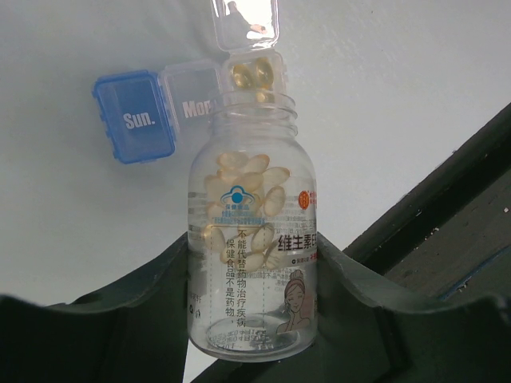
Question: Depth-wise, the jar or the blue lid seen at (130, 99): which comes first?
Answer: The jar is nearer the lens.

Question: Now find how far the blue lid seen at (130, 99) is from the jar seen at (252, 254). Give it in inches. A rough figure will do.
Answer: I'd say 3 inches.

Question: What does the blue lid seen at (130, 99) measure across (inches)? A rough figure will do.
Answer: It measures about 1 inch.

